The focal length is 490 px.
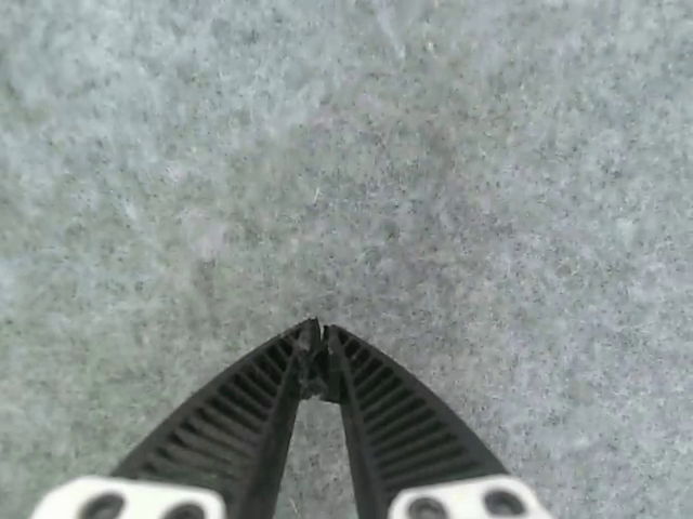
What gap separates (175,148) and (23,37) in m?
0.055

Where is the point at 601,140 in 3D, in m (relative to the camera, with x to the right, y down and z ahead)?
(0.096, -0.047, 0.192)

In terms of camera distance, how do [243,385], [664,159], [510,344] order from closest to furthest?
[243,385]
[510,344]
[664,159]

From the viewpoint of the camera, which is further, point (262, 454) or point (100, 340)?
point (100, 340)

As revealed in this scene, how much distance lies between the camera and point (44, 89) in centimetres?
14.4

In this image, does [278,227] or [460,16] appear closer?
[278,227]

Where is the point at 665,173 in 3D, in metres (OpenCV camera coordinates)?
(0.124, -0.035, 0.198)

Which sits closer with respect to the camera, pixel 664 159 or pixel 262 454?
pixel 262 454

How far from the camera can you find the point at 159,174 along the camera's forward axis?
0.488 ft

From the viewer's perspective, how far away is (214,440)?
0.088m

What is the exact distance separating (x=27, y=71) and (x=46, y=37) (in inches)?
0.49

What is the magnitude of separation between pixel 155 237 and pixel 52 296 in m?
0.031

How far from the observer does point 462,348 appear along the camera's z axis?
0.165 metres

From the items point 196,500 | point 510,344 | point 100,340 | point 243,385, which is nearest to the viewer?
point 196,500

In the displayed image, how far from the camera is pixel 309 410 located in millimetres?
149

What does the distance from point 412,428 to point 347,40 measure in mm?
135

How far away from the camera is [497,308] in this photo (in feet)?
0.559

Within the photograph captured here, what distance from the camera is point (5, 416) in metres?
0.129

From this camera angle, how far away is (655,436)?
18.0cm

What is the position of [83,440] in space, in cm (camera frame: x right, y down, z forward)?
(-7.4, 4.9, 13.3)

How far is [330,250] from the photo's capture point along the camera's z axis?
15.8cm

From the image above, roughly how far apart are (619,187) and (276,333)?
143 mm
